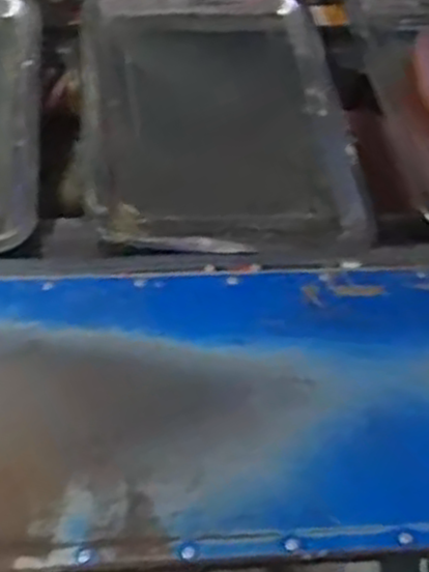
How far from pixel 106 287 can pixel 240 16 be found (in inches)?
14.03

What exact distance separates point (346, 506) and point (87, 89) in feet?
1.545

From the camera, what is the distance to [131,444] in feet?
2.163

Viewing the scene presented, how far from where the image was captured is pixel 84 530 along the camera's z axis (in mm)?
613

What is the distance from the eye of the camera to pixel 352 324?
752 mm

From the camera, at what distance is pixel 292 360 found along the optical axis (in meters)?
0.724

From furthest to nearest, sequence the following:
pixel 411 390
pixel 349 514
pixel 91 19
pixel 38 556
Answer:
1. pixel 91 19
2. pixel 411 390
3. pixel 349 514
4. pixel 38 556

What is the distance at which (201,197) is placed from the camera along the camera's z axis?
2.582ft

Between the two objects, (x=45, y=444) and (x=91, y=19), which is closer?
(x=45, y=444)

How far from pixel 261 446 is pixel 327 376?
0.306 feet

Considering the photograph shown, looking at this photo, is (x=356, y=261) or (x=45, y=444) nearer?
(x=45, y=444)

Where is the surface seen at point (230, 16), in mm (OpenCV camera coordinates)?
(20, -307, 859)

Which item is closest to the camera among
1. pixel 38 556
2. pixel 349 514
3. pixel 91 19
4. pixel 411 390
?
pixel 38 556

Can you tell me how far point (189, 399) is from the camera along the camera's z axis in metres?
0.690

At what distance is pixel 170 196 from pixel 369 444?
292 millimetres

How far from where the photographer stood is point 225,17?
33.86 inches

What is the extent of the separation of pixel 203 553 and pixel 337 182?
37.0 cm

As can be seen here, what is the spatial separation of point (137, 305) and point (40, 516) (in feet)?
0.665

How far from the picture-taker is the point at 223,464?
664mm

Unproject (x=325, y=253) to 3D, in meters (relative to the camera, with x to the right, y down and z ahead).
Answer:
(0.108, -0.034, 0.781)

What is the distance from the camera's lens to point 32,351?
0.680m

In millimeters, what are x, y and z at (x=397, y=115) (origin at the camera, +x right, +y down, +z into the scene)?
(200, -187, 855)
